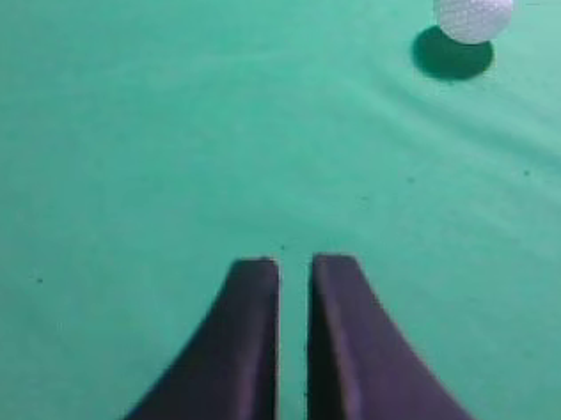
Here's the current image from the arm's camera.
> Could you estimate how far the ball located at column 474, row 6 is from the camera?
The ball located at column 474, row 6 sits about 16.5 in away.
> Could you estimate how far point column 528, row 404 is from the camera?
Point column 528, row 404 sits about 12.1 in away.
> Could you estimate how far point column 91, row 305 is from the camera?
Point column 91, row 305 sits about 12.5 in away.
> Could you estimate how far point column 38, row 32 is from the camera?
Point column 38, row 32 sits about 16.7 in away.
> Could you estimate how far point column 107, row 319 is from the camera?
Point column 107, row 319 sits about 12.4 in away.
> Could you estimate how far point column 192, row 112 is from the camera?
Point column 192, row 112 sits about 15.5 in away.
